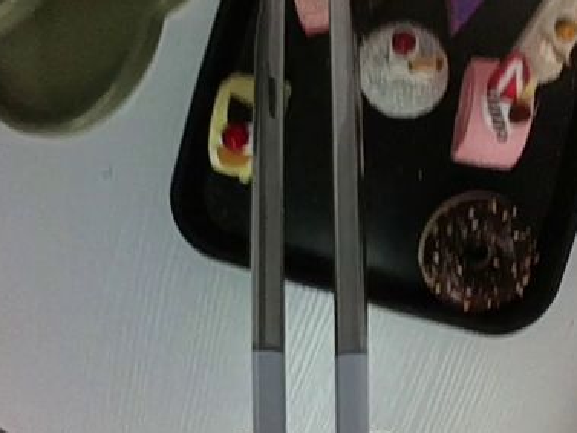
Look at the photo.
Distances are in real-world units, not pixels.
distance from point (251, 40) to point (5, 184):
22 cm
camera-to-point (524, 104) distance:
25 cm
line length point (291, 68) to point (567, 143):
18 cm
closest to lens, point (5, 184) or point (175, 185):
point (175, 185)
point (531, 178) observed depth:
30 cm
measured depth of point (251, 40):
32 cm
distance from point (175, 185) to point (531, 178):
22 cm
point (291, 68) distance from viewpoint:
32 cm
